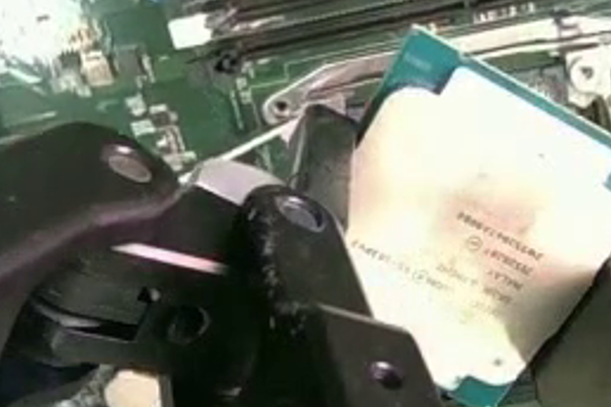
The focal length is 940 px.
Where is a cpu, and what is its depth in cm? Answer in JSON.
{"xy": [498, 225], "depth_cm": 14.2}
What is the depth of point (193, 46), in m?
0.248
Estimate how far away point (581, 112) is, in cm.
26.1
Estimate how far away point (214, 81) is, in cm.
25.3
